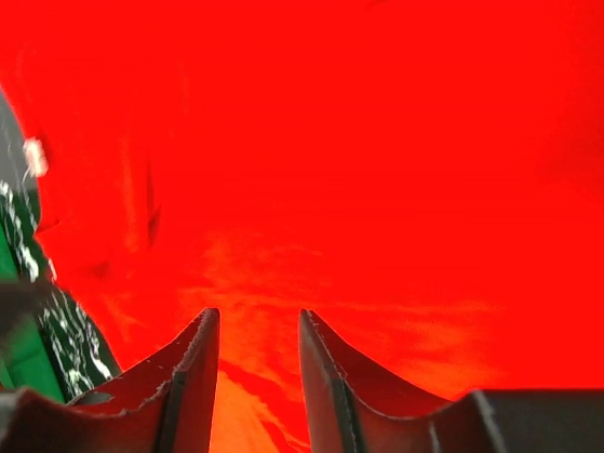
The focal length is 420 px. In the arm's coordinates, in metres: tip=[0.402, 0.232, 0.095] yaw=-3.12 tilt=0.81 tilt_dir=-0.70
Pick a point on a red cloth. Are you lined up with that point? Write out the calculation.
Red cloth: at (384, 167)
Going straight down, the gripper lands at: (358, 257)
Gap right in the picture ≈ 0.010 m
Gap up in the picture ≈ 0.045 m
Picture right, in the arm's axes = (cos(yaw), sin(yaw)) = (cos(-3.12), sin(-3.12)) = (-1.000, -0.022)
Picture up, in the arm's axes = (-sin(yaw), cos(yaw)) = (0.022, -1.000)
Move = gap right * picture right + gap up * picture up = 0.010 * (-1.000, -0.022) + 0.045 * (0.022, -1.000) = (-0.009, -0.045) m
New position = tip + move = (0.402, 0.232) + (-0.009, -0.045) = (0.393, 0.187) m
Distance to move = sqrt((-0.009)^2 + (-0.045)^2) = 0.046 m
Lined up (within 0.02 m)? 0.046 >= 0.02, so no
